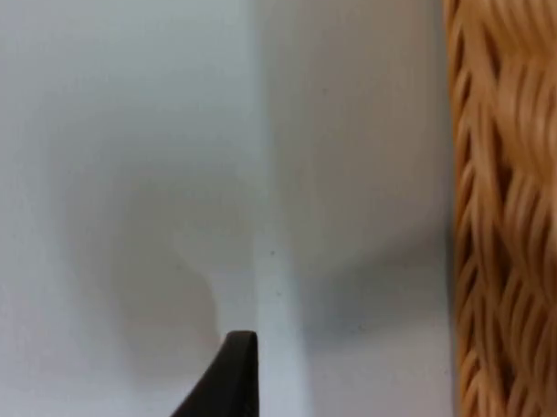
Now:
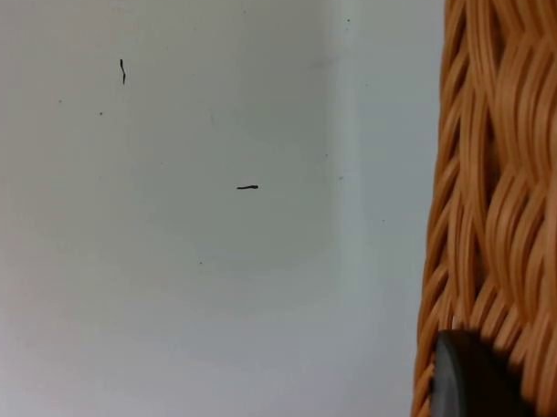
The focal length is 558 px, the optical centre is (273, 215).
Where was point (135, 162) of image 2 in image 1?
out of view
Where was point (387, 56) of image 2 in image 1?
out of view
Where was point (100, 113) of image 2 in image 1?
out of view
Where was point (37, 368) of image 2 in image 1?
out of view
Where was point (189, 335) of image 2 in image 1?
out of view
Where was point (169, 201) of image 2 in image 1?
out of view
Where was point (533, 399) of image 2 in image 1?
on the gripper
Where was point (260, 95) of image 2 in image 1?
out of view
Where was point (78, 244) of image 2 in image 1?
out of view
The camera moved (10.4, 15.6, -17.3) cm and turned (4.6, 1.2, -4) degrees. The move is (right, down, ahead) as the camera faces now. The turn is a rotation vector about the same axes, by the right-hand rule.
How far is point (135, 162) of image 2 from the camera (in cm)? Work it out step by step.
Same point in image 1: out of view, so can't triangulate
Estimated depth ≈ 32.8 cm
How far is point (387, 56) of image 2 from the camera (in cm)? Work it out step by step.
Same point in image 1: out of view, so can't triangulate
Estimated depth ≈ 38.1 cm
